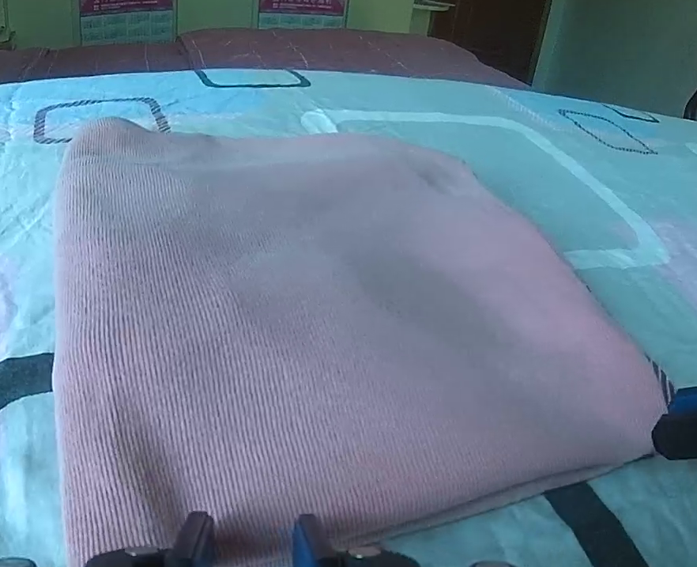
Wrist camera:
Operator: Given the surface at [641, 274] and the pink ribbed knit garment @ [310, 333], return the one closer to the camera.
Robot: pink ribbed knit garment @ [310, 333]
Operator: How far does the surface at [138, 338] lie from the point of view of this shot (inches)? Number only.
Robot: 7
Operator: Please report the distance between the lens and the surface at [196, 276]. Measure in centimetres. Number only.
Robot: 21
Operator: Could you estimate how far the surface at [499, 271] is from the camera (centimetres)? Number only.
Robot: 27
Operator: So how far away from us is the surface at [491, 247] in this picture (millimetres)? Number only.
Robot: 283
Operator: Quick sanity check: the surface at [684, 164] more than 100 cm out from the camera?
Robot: nope
